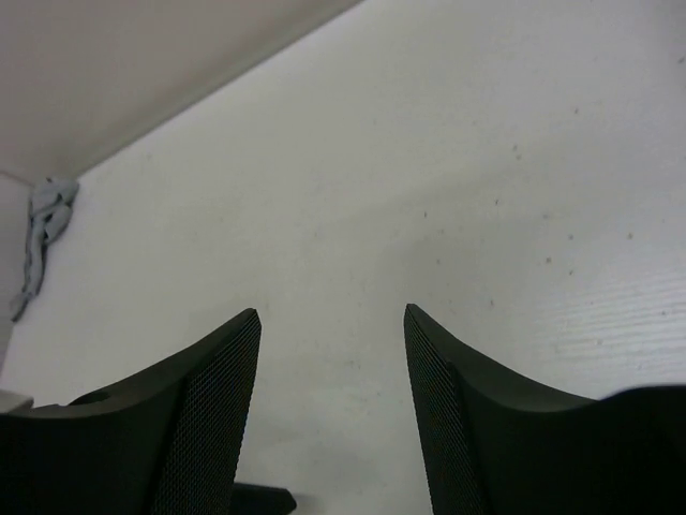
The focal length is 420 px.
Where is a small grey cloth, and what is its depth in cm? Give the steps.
Location: (50, 201)
Edges: (20, 317), (57, 179)
Size in pixels = √((57 - 20)² + (317 - 179)²) = 143 px
True size ≈ 22.6 cm
Distance from the camera = focal length × true size / size in pixels = 420 × 22.6 / 143 = 66.4 cm
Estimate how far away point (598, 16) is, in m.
0.294
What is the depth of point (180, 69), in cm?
55.8
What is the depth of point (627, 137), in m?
0.259
